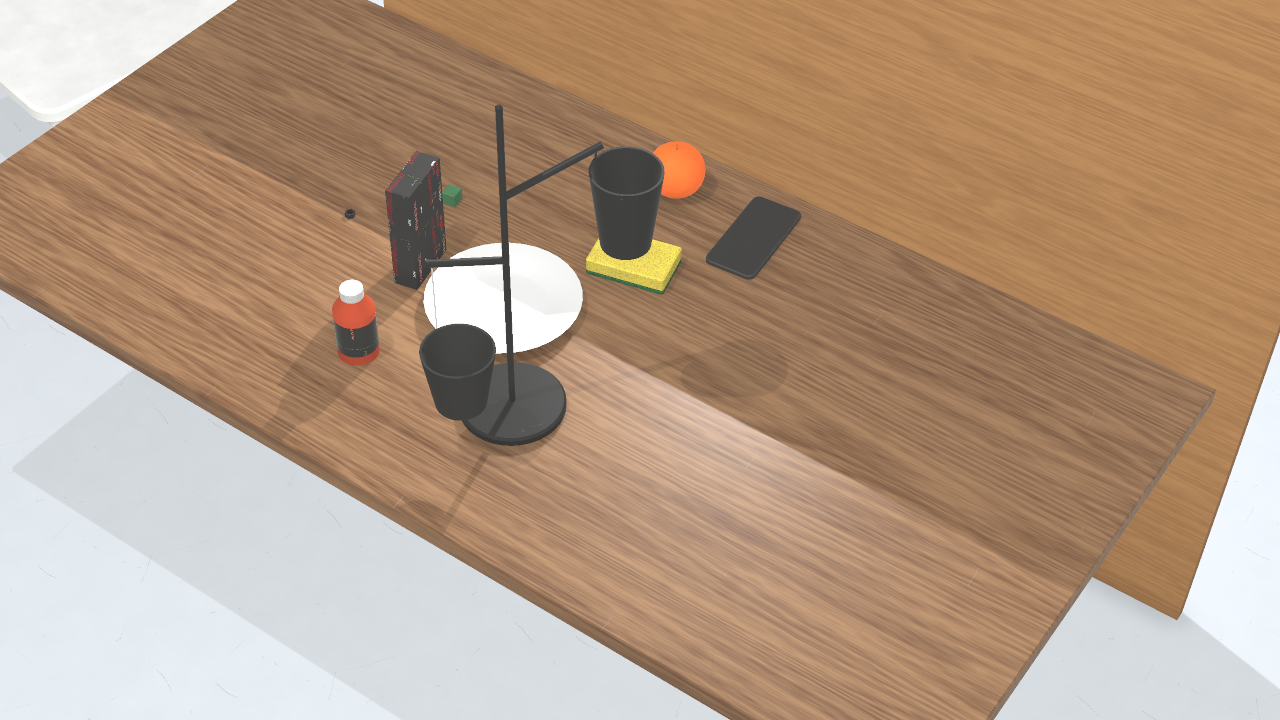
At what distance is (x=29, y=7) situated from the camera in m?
3.501

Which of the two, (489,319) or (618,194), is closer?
(618,194)

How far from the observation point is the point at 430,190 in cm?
258.2

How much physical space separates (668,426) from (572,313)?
220 millimetres

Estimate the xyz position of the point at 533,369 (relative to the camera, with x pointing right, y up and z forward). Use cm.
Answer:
(-13.5, -1.2, 252.3)

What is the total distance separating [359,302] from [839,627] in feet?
2.376

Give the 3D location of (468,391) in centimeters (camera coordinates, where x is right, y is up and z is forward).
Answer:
(-20.0, -3.7, 231.9)

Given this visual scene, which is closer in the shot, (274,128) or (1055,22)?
(1055,22)

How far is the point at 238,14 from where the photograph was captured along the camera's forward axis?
10.037ft

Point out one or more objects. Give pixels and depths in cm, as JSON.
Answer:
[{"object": "bottle", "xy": [355, 325], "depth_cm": 249.0}, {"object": "sponge", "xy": [639, 270], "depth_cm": 263.4}]

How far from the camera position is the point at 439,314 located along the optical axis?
101.92 inches

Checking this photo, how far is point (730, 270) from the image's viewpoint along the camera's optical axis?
2667 millimetres

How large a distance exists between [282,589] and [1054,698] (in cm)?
123.2

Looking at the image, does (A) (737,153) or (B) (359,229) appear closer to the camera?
(B) (359,229)

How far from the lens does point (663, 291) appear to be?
103.88 inches

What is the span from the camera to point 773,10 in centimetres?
290.3

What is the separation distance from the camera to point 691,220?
274.5 cm

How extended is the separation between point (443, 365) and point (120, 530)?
3.679ft
